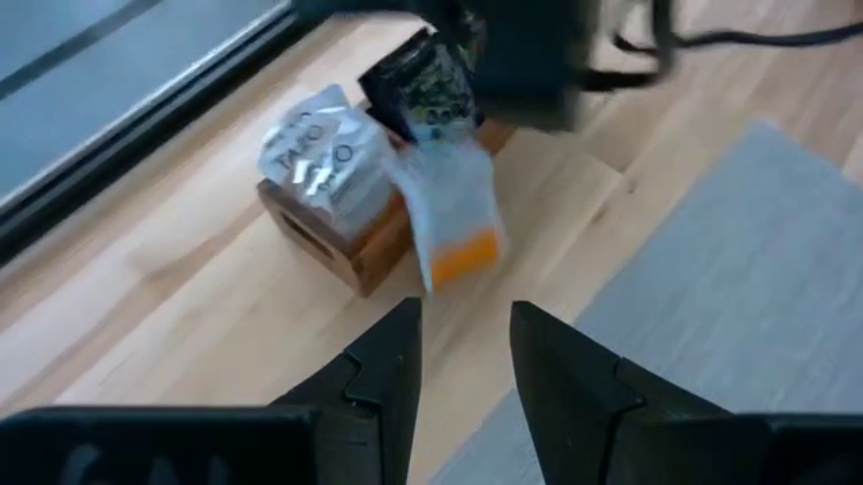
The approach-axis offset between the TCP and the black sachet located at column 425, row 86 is 19 cm.
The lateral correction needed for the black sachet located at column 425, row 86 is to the left.
